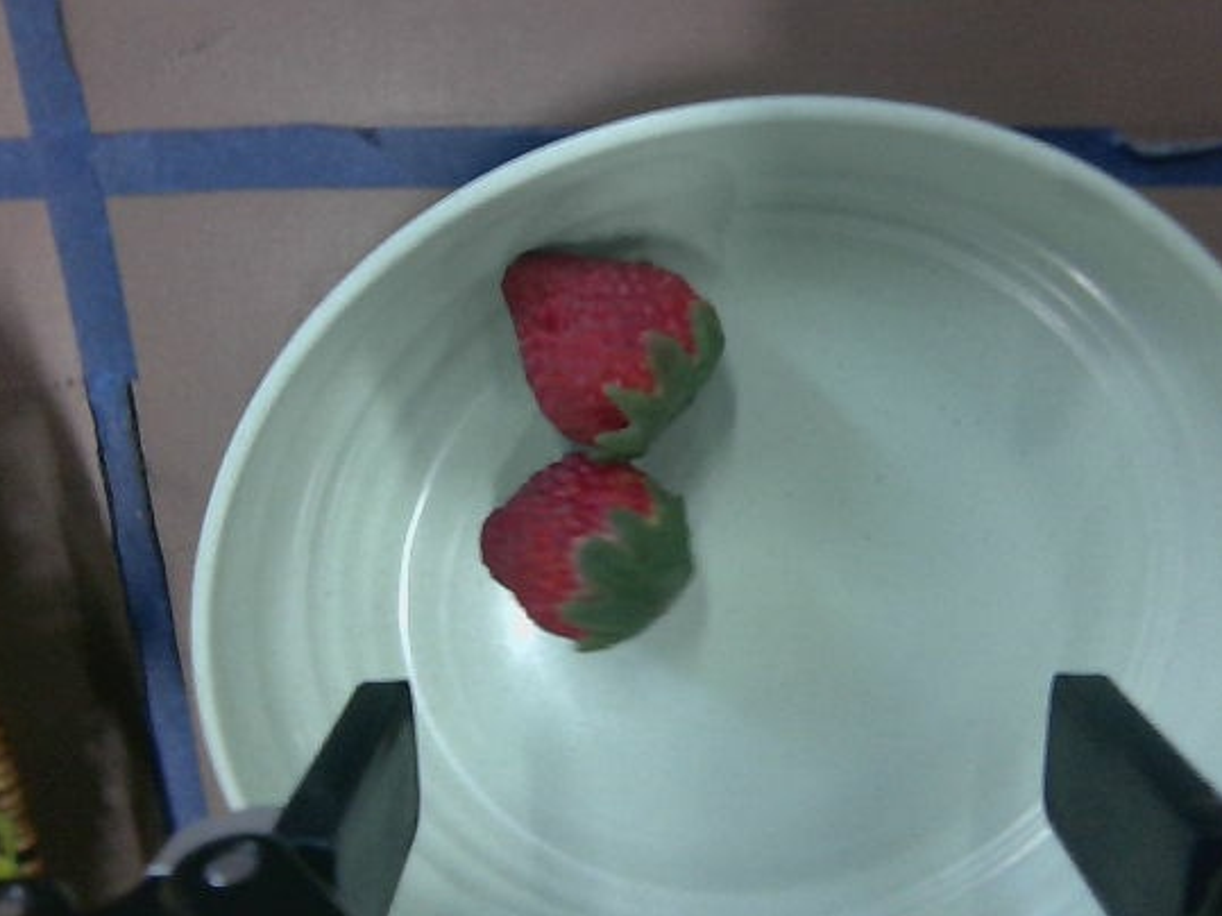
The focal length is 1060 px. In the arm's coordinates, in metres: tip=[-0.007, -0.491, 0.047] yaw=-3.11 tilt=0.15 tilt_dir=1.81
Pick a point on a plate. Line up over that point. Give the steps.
Plate: pixel (994, 447)
Spot straight below the gripper: (710, 569)
Offset right in the image ≈ 0.051 m
Offset up in the image ≈ 0.024 m
Image right, in the arm's axes = (cos(yaw), sin(yaw)) = (cos(-3.11), sin(-3.11)) = (-1.000, -0.032)
Image up, in the arm's axes = (-sin(yaw), cos(yaw)) = (0.032, -1.000)
Move = offset right × image right + offset up × image up = 0.051 × (-1.000, -0.032) + 0.024 × (0.032, -1.000) = (-0.050, -0.026) m
Target = tip + move = (-0.007, -0.491) + (-0.050, -0.026) = (-0.057, -0.517) m
Distance to move = √((-0.050)² + (-0.026)²) = 0.056 m
Already lined up (within 0.02 m)? 0.056 ≥ 0.02, so no
